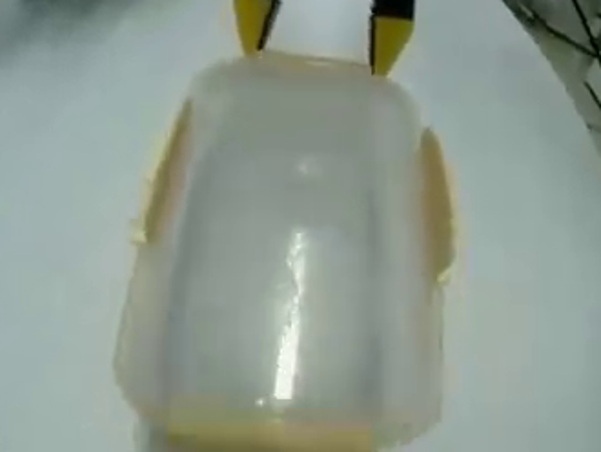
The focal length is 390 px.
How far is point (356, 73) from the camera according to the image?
31.2 cm

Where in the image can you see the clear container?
(288, 256)

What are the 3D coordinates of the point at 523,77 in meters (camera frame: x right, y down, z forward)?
(0.253, -0.188, 0.369)

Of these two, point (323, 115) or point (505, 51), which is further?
point (505, 51)

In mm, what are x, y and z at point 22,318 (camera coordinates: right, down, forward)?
(-162, 44, 177)

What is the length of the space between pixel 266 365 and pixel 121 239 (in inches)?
4.43

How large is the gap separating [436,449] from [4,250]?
0.289 m

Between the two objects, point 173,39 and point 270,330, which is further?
point 173,39

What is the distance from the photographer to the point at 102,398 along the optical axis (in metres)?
0.162

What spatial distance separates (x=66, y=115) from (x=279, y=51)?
7.30 inches

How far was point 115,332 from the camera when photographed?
181 millimetres

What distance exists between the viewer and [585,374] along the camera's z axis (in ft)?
0.645

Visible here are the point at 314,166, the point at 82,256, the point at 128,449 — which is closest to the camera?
the point at 128,449

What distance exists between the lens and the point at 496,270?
0.227m

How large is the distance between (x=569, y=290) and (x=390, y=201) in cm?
14.9

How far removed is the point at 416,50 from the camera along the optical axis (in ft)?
1.150

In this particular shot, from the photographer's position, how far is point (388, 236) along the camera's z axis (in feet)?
0.751

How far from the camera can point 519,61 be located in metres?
0.390
